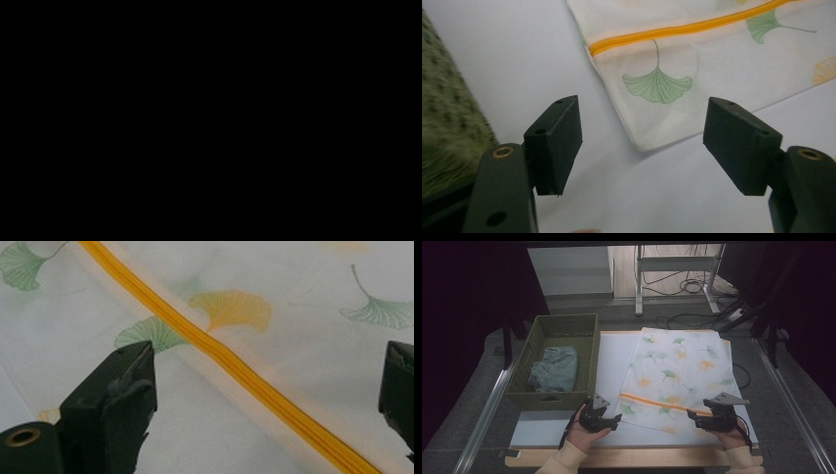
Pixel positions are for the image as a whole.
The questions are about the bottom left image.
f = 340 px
**How far back from the lens is the spot at (4, 290)? A rough figure will do. Tell me briefly.**
The spot at (4, 290) is at a depth of 25cm.

**For the log: distance between the spot at (44, 385) and the zipper located at (237, 362)? A rough figure will do. Tell me briefly.**
The Euclidean distance from the spot at (44, 385) to the zipper located at (237, 362) measures 11cm.

**What's the camera depth reading for the zipper located at (237, 362)? A rough figure will do. Tell me briefly.**
Along the camera's viewing axis, the zipper located at (237, 362) is 18cm out.

**What's the z-distance of the spot at (200, 301) from the camera? A rough figure will do. Tell me briefly.**
Relative to the camera, the spot at (200, 301) sits at a depth of 21cm.

**What's the length of the vector from the spot at (105, 473) to the spot at (97, 419)? A rough figure will do. Tell me briefly.**
Measured point to point, the spot at (105, 473) and the spot at (97, 419) are 1cm apart.

